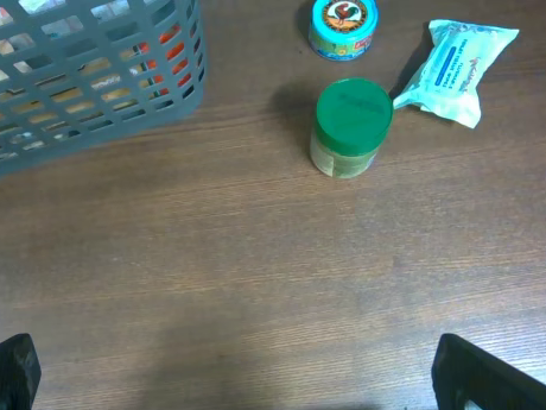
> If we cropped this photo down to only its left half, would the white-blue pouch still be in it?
no
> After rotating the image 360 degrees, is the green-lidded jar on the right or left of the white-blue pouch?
left
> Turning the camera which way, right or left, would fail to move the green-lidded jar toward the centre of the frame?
left
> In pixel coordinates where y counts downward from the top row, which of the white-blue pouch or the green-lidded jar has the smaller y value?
the white-blue pouch
